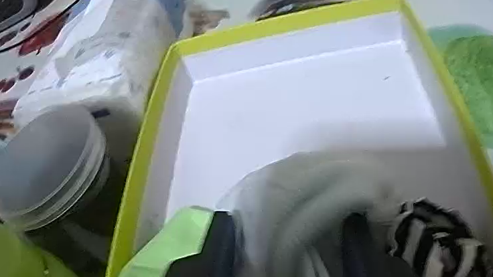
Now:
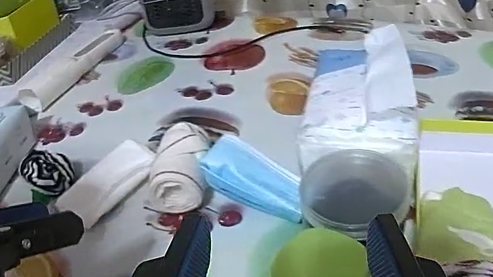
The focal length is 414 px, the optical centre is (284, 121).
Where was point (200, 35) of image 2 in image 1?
[26, 21]
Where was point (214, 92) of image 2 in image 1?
[17, 79]
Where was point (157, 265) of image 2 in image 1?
on the gripper
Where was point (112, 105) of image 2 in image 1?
out of view
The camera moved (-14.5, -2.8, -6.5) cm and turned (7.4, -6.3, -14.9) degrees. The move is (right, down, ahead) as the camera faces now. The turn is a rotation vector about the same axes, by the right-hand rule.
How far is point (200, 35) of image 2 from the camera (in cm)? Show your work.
In image 1: (26, 21)
Lens distortion: too large to triangulate
Estimated depth ≈ 62.5 cm
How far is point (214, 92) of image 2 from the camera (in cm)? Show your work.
In image 1: (17, 79)
Lens distortion: too large to triangulate
Estimated depth ≈ 47.1 cm
